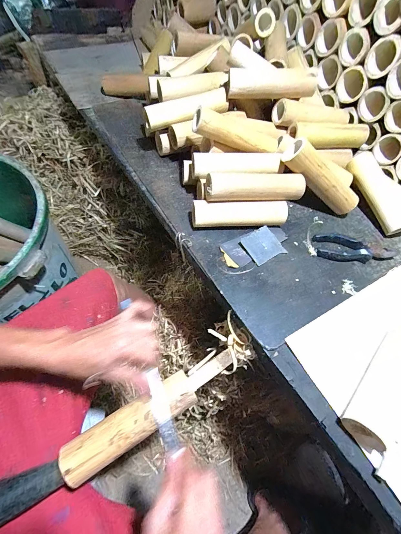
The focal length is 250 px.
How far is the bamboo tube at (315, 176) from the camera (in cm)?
49.1
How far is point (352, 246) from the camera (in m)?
0.47
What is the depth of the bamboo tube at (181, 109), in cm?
53.0
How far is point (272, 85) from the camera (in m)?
0.50
